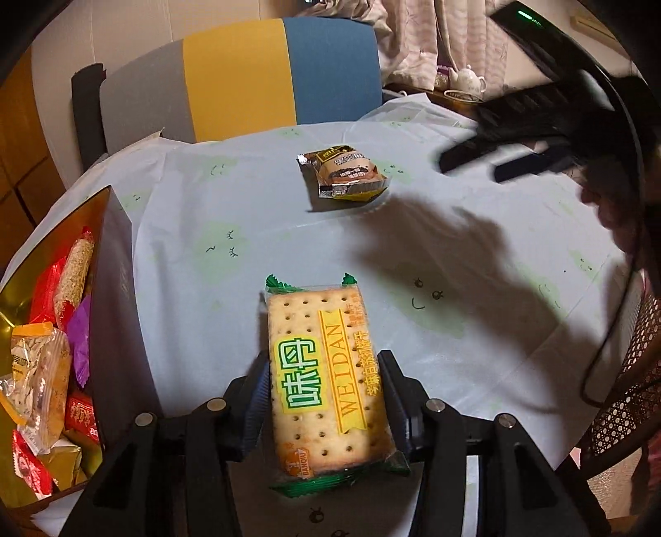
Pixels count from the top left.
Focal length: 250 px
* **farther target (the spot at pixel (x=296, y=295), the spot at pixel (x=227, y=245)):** The spot at pixel (x=227, y=245)
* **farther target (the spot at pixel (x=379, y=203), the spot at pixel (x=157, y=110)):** The spot at pixel (x=157, y=110)
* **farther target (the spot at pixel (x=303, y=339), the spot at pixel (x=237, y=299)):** The spot at pixel (x=237, y=299)
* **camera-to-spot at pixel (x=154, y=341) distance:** 13.4 cm
